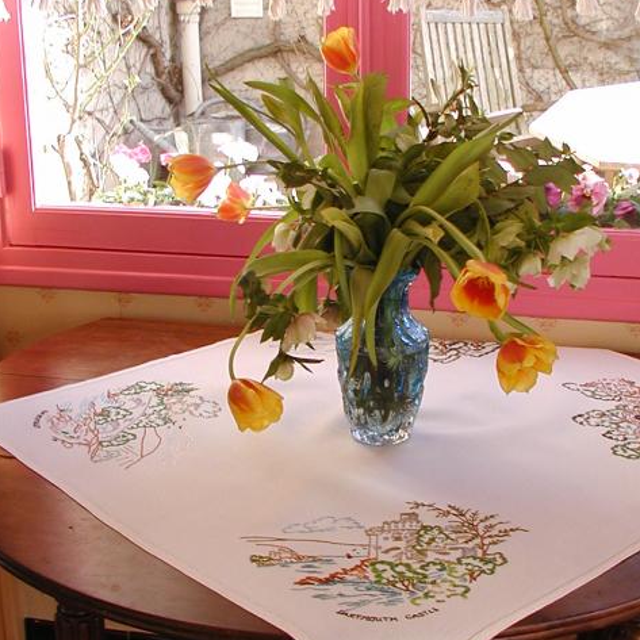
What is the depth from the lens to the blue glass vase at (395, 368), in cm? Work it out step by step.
Edge pixels: (394, 280), (406, 439)
Physical size across the line of sight ~ 20.0 cm
Size in pixels = sqrt((406 - 394)**2 + (439 - 280)**2) = 159 px
Focal length ~ 1100 px
Distance from the camera = focal length * physical size / size in pixels = 1100 * 20.0 / 159 = 138.4 cm
